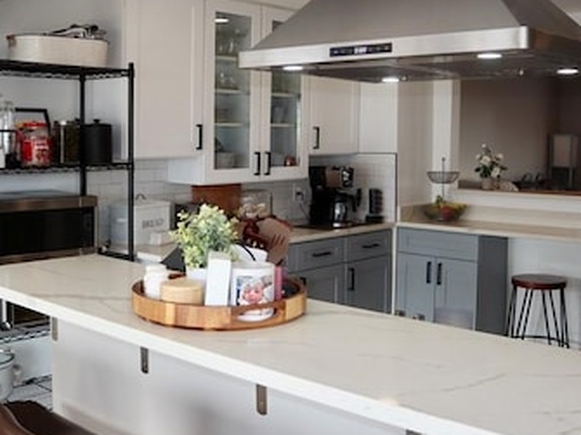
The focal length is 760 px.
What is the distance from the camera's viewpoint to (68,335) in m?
2.74

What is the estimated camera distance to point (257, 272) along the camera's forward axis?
6.17 ft

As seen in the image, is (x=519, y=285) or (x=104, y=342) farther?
(x=519, y=285)

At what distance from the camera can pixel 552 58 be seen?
1890 millimetres

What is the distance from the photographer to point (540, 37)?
1708 millimetres

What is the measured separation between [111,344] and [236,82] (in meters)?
2.18

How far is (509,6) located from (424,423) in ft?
3.24

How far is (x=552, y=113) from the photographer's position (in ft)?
26.5

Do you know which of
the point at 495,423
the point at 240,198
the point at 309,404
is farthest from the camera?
the point at 240,198

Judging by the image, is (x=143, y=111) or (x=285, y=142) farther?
(x=285, y=142)

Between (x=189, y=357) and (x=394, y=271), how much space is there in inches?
135

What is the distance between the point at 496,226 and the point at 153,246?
7.07 feet

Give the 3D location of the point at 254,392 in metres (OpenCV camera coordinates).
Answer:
(-0.10, 0.46, 2.07)

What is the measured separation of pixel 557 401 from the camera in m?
1.37

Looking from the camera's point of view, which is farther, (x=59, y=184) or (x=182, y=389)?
(x=59, y=184)

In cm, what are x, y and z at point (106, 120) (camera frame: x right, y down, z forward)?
(-92, -49, 379)

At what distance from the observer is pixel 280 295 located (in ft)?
6.44

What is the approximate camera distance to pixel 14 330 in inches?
139

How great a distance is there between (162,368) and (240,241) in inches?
20.0

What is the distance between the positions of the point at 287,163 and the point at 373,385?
329 cm

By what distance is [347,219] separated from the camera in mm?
4910

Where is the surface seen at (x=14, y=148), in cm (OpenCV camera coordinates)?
(-125, -32, 343)

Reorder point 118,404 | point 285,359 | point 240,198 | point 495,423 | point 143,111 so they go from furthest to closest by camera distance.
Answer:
1. point 240,198
2. point 143,111
3. point 118,404
4. point 285,359
5. point 495,423
